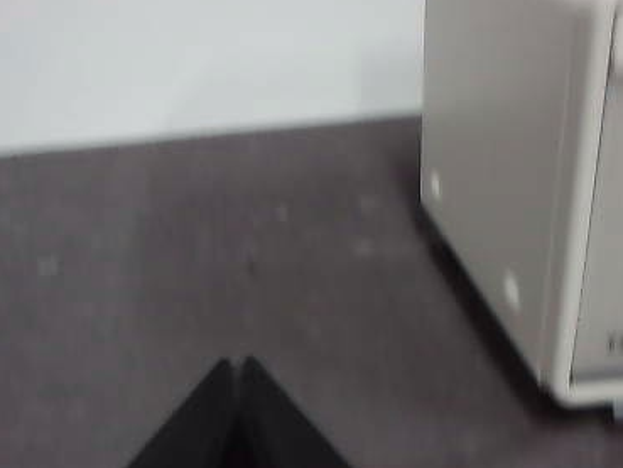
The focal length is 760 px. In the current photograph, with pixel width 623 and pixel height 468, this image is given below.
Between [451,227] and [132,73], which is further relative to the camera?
[132,73]

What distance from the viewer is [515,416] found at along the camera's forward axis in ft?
1.24

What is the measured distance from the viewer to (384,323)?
449 millimetres

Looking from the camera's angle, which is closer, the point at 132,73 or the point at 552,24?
the point at 552,24

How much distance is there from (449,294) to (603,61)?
225mm

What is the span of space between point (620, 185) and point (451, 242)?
16.8 centimetres

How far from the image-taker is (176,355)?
427mm

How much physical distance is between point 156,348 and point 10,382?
80 millimetres

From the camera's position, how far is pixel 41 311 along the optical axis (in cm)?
47.1

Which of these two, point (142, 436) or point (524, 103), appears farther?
point (142, 436)

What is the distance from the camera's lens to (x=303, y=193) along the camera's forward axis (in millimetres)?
611

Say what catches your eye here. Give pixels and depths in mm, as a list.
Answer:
- dark grey bench (58, 298): 485 mm

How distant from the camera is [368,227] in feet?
1.82

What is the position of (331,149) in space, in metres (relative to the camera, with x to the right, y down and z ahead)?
(0.018, -0.076, 0.693)

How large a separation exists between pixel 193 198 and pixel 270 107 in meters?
0.17

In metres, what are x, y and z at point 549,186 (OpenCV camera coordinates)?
(0.093, -0.019, 0.313)

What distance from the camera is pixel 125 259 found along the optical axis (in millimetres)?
528

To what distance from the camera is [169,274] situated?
1.663 ft
